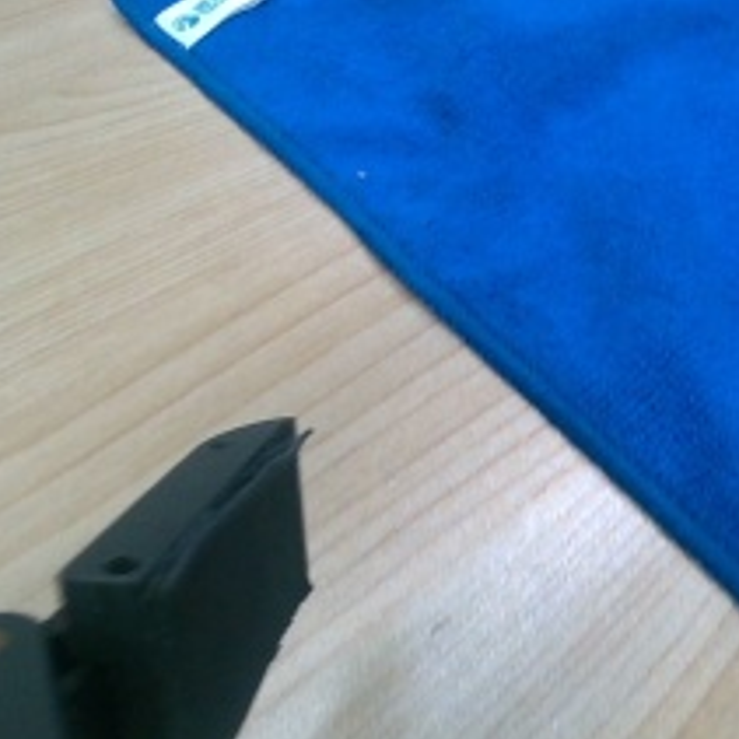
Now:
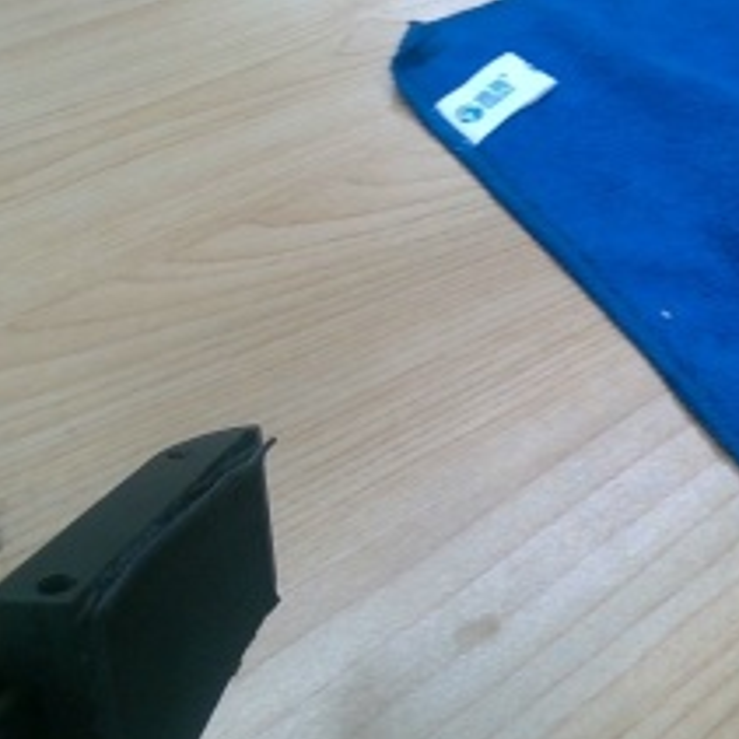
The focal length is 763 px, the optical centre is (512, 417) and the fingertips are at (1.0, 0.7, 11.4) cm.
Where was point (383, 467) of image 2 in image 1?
[43, 341]
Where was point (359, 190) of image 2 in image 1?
[65, 100]
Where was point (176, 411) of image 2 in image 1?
out of view
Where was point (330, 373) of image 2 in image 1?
[4, 261]
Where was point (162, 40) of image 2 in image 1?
out of view
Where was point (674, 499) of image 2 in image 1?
[350, 343]
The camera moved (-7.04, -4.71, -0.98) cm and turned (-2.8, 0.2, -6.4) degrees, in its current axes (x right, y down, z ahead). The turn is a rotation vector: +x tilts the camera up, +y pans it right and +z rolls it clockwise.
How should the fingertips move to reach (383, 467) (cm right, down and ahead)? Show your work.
In image 1: (43, 341)
Lens distortion: small
Corrected for the turn = (43, 341) rotated by (2.8, -0.2, 6.4) degrees = (49, 250)
Disparity in x = 49 - 383 = -334 px
Pixels from centre = 49 - 512 = -463 px
Depth = (focal length × move right - pixels from centre × move ahead) / disparity = (763 × (-7.04) - (-463) × (-0.98)) / (-334) = (-5371.52 - 453.74) / (-334) = -5825.26 / (-334) = 17.4 cm
Right of the camera = (x - centre x) × depth / focal length = (383 - 512) × 17.4 / 763 = -2.9 cm
Down from the camera = (y - centre y) × depth / focal length = (467 - 417) × 17.4 / 763 = 1.1 cm
From the fingertips = (right, down, depth) - fingertips = (-2.9, 1.1, 17.4) - (1.0, 0.7, 11.4) = (-3.9, 0.4, 6.0) cm
Between the fingers? no
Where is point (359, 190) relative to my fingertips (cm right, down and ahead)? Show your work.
In image 1: (65, 100)
Lens distortion: small
Corrected for the turn = (65, 100) rotated by (2.8, -0.2, 6.4) degrees = (92, 5)
Disparity in x = 92 - 359 = -267 px
Pixels from centre = 92 - 512 = -420 px
Depth = (focal length × move right - pixels from centre × move ahead) / disparity = (763 × (-7.04) - (-420) × (-0.98)) / (-267) = (-5371.52 - 411.6) / (-267) = -5783.12 / (-267) = 21.7 cm
Right of the camera = (x - centre x) × depth / focal length = (359 - 512) × 21.7 / 763 = -4.4 cm
Down from the camera = (y - centre y) × depth / focal length = (190 - 417) × 21.7 / 763 = -6.5 cm
From the fingertips = (right, down, depth) - fingertips = (-4.4, -6.5, 21.7) - (1.0, 0.7, 11.4) = (-5.4, -7.2, 10.3) cm
Between the fingers? no
